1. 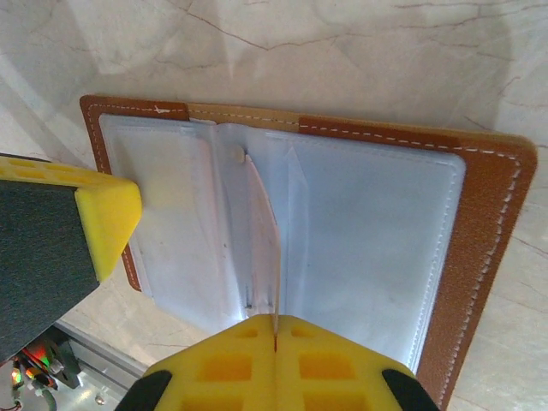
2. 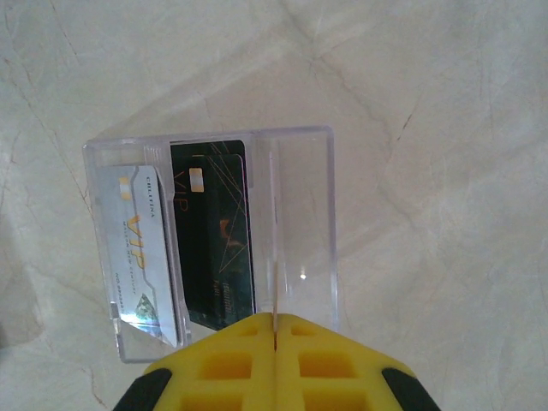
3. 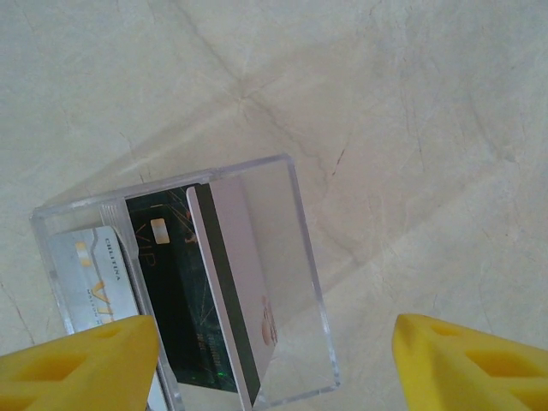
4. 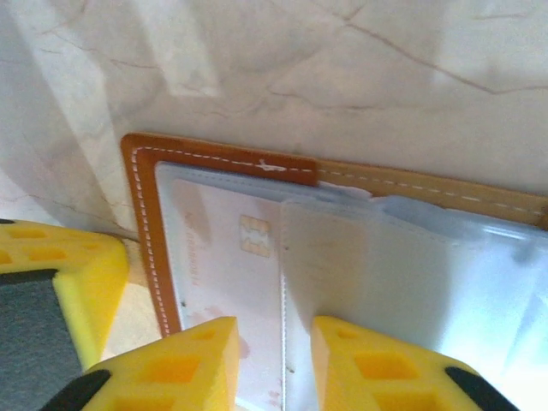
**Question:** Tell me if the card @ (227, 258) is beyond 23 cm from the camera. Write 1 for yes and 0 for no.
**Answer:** 0

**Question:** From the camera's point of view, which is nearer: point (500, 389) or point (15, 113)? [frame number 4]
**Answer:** point (500, 389)

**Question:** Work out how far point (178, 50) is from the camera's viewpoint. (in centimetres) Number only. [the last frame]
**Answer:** 8.1

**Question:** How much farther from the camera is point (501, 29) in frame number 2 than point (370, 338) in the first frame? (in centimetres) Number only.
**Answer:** 8.7

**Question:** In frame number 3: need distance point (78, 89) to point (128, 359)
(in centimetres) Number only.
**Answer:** 14.4

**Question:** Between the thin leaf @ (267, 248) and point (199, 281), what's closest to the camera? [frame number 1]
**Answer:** thin leaf @ (267, 248)

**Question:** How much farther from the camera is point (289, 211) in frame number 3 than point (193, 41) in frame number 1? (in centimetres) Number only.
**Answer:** 9.1

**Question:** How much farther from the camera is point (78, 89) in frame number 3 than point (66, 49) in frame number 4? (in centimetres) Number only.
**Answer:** 7.3

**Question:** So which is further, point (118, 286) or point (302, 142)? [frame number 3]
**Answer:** point (302, 142)

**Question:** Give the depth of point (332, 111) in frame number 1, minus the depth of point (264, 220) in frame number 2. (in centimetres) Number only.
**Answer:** -10.3

